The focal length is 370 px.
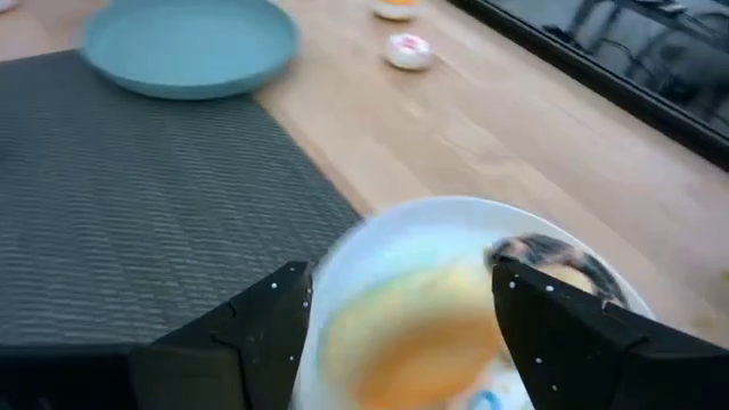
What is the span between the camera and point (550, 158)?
31.6cm

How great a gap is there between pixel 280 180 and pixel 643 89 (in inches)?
14.73

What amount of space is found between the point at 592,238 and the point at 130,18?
451 millimetres

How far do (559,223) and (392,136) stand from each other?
0.475 feet

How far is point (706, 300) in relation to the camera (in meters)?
0.243

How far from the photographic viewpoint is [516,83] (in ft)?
1.265

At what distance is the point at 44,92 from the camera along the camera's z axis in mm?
291

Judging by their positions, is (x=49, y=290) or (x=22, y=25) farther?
(x=22, y=25)

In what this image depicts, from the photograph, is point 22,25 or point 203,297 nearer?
point 203,297

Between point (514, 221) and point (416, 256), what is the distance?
0.070 meters

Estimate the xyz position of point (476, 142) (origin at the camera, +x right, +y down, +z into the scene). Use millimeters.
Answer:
(93, -56, 317)

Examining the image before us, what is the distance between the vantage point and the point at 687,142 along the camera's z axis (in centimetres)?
34.8

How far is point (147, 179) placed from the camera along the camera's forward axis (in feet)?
0.810

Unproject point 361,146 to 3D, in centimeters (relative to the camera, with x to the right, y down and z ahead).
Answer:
(-0.5, -4.9, 29.6)

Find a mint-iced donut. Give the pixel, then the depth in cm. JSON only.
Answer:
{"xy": [415, 326], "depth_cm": 17.5}

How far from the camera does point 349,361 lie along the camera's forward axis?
17.1cm

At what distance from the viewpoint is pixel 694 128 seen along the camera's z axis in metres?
0.347

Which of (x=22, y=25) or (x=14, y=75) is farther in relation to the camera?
(x=22, y=25)
